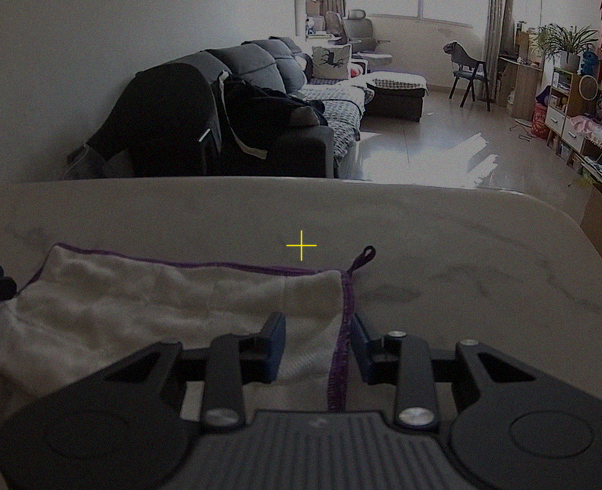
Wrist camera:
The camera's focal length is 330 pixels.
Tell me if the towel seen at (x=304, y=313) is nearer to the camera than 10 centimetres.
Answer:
No
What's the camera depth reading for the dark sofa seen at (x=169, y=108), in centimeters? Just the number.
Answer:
95.5
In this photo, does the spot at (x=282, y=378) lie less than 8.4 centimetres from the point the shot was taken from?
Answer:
No
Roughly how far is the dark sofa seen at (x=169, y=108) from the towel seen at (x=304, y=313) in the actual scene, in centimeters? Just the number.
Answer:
99.2
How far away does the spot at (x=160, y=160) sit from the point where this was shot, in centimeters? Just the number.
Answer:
110.1
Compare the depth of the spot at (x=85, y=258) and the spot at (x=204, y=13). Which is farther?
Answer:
spot at (x=204, y=13)
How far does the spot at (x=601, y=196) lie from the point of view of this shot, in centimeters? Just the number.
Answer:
112.3
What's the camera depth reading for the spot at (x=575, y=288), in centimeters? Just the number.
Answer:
19.4
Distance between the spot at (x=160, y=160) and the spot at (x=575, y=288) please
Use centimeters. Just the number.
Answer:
120.9
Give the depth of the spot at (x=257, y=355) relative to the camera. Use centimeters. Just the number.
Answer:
9.3
